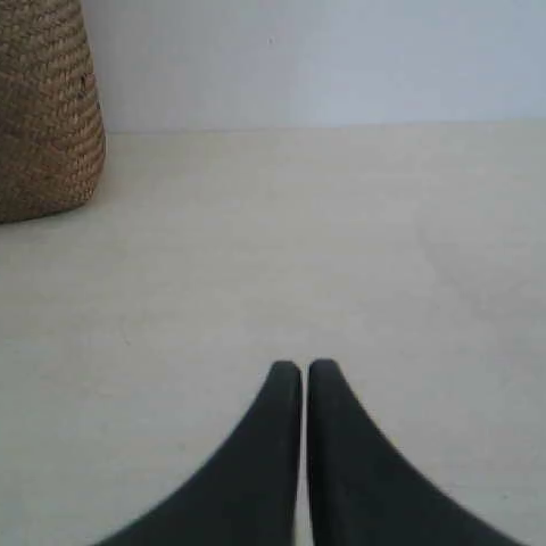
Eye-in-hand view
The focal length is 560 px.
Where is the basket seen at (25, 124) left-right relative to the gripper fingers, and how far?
Left: 0.220 meters.

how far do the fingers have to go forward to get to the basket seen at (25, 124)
0.353 meters.

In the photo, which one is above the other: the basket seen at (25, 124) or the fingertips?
The basket seen at (25, 124).

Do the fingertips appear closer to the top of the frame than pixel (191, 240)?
No.

